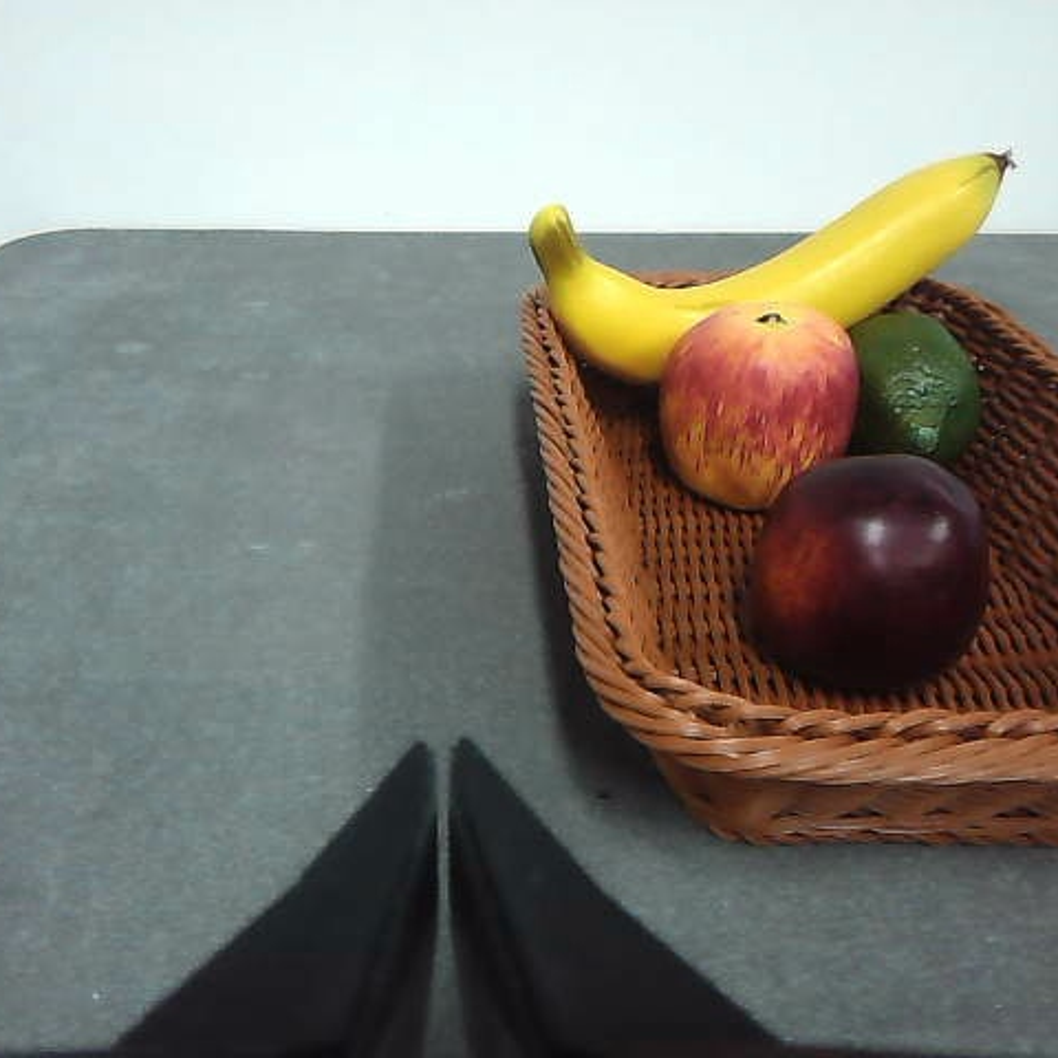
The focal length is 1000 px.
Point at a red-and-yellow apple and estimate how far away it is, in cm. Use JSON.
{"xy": [759, 386], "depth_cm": 33.9}
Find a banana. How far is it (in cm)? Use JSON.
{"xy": [847, 270], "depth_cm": 39.5}
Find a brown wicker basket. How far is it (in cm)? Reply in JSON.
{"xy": [1008, 748], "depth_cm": 20.4}
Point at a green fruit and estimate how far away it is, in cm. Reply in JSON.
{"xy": [920, 395], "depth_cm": 36.2}
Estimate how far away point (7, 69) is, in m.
0.638
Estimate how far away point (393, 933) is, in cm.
8.6
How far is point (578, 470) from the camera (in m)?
0.295
